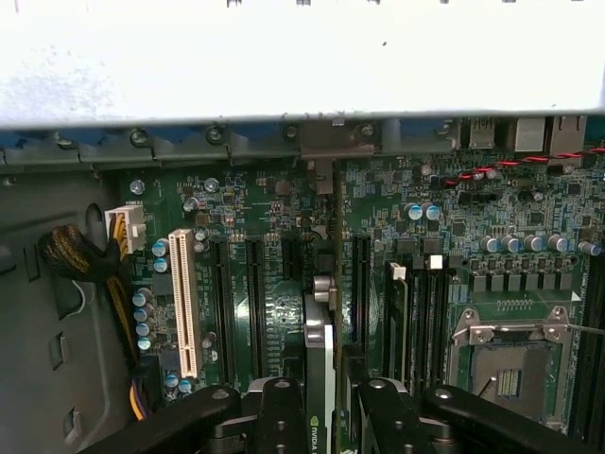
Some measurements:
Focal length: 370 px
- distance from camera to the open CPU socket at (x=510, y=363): 231 mm
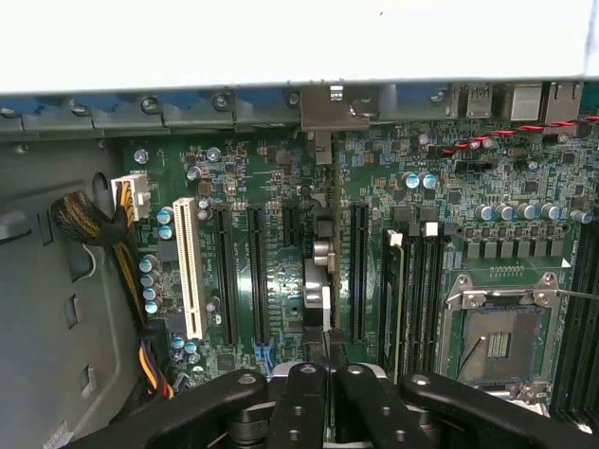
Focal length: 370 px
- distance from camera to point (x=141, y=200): 199 mm
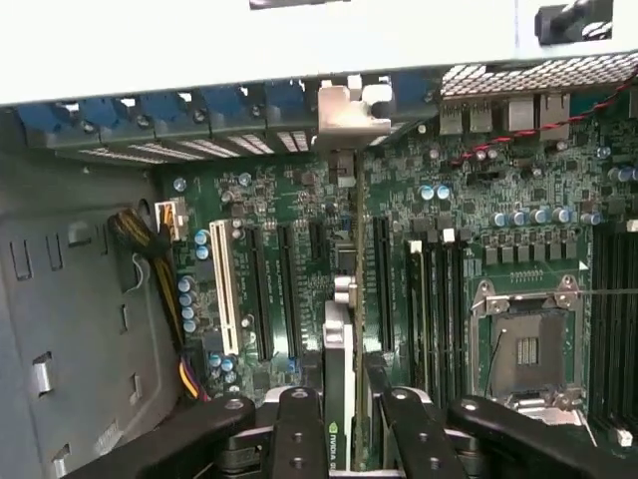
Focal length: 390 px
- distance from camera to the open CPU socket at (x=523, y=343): 264 mm
